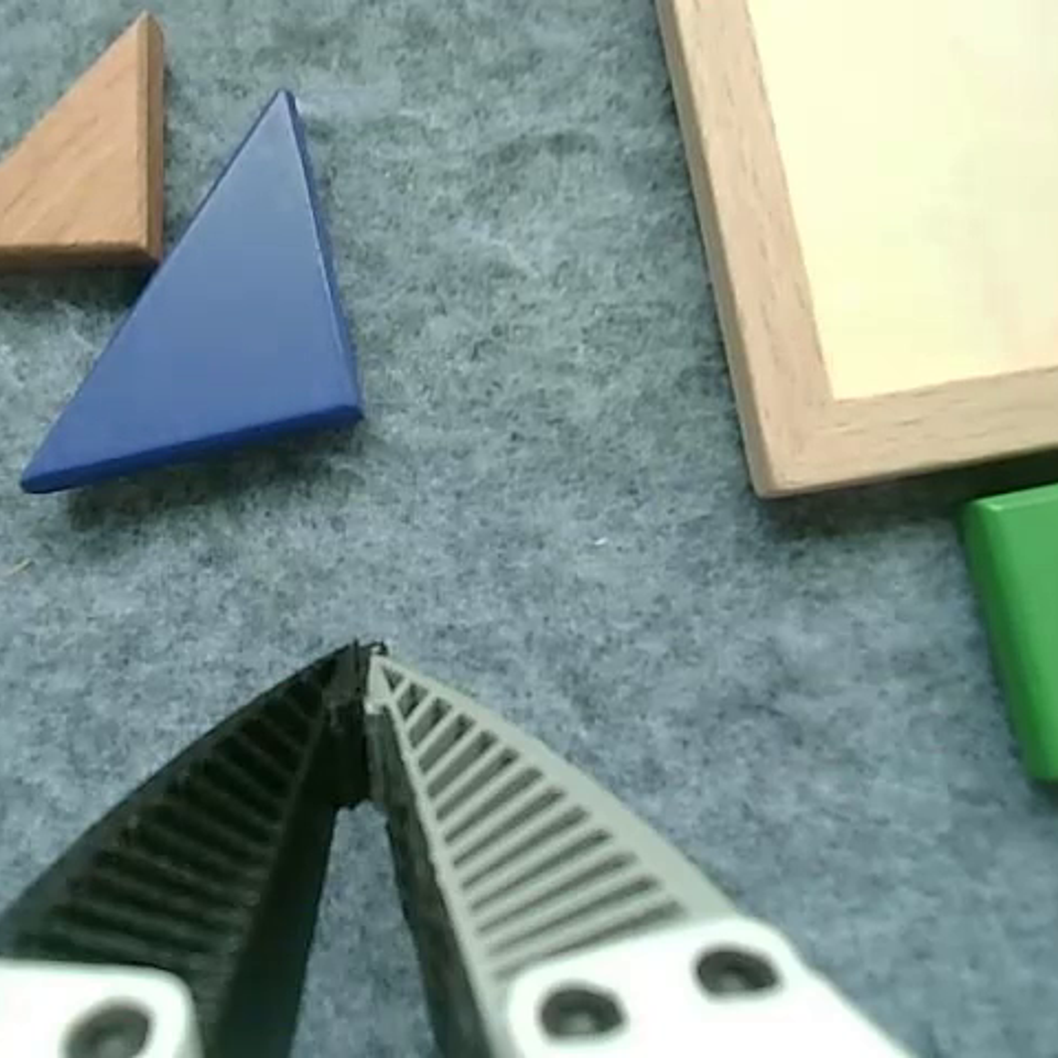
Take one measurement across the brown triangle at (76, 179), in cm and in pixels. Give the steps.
Physical span ≈ 2.5 cm
Endpoints: (27, 132), (158, 257)
Span in pixels = √((158 − 27)² + (257 − 132)²) = 181 px
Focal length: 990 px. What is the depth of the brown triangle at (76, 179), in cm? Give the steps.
Distance = focal length × physical span ÷ span in pixels = 990 × 2.5 ÷ 181 = 13.7 cm
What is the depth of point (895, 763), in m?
0.128
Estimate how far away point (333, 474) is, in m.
0.140
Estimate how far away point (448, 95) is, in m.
0.143
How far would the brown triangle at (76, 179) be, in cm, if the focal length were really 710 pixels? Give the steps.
Distance = focal length × physical span ÷ span in pixels = 710 × 2.5 ÷ 181 = 9.8 cm
